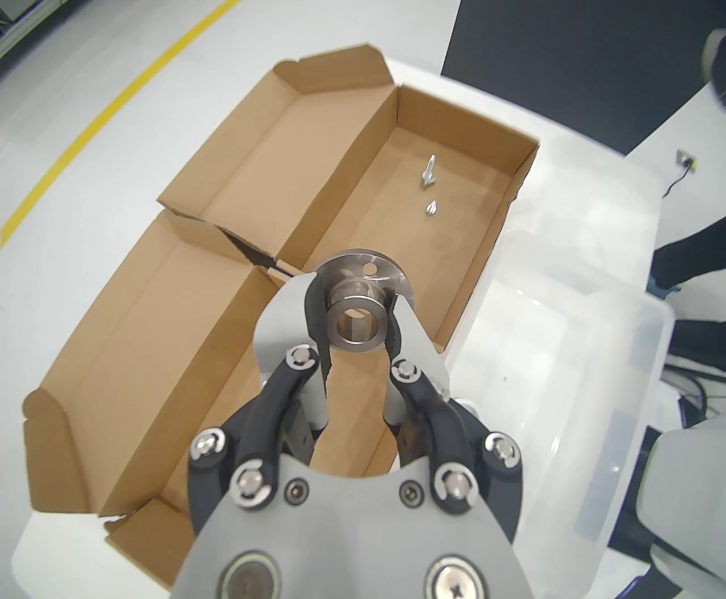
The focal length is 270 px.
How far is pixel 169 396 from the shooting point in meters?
0.277

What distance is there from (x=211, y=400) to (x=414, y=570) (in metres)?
0.343

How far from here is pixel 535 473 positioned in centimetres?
30.7

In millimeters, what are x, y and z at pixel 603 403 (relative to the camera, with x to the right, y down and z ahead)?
(319, 128, 325)

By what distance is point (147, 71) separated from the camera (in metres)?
1.423

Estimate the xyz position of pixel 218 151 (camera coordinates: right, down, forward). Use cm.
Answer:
(-22.1, -24.9, 43.2)

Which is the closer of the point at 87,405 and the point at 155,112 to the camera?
the point at 87,405

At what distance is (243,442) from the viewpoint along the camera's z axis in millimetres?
69

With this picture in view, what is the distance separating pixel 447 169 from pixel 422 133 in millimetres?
74

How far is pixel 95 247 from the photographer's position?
115.4 cm

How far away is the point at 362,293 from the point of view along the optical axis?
0.421 ft

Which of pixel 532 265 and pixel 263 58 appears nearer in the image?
pixel 532 265

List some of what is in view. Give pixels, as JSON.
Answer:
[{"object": "metal flanged hub", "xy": [364, 270]}]

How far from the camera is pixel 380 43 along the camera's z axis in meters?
1.482

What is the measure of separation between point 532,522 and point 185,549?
0.383 meters

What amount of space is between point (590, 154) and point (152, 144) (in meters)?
1.734

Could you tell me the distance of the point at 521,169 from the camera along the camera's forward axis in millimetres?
366

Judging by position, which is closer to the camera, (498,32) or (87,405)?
(87,405)
